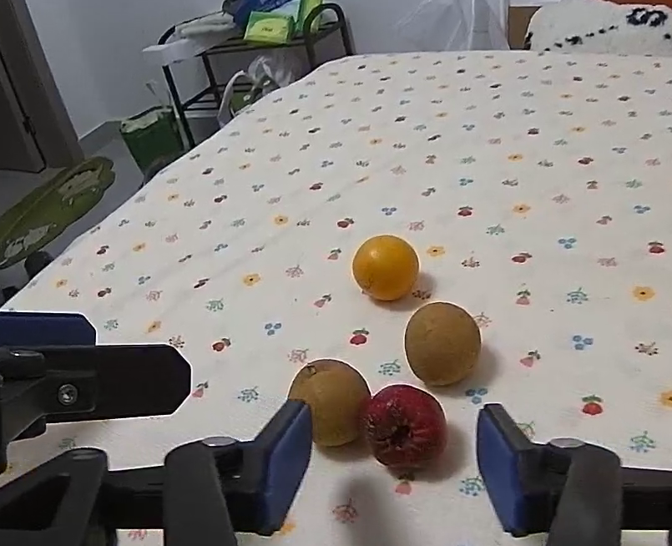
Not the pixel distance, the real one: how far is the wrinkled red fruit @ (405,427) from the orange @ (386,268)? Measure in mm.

Roughly 76 millimetres in a straight line.

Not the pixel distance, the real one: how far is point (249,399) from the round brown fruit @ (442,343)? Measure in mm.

Roughly 72 millimetres in a straight line.

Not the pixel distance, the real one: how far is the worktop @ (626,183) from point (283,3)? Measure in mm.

Roughly 1722 millimetres in a straight line.

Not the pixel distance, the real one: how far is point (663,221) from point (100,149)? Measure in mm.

Roughly 2722 millimetres in a straight line.

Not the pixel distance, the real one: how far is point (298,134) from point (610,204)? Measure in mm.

Roughly 210 millimetres in a straight line.

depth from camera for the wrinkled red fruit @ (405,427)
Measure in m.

The camera is 0.170 metres from the wrinkled red fruit @ (405,427).

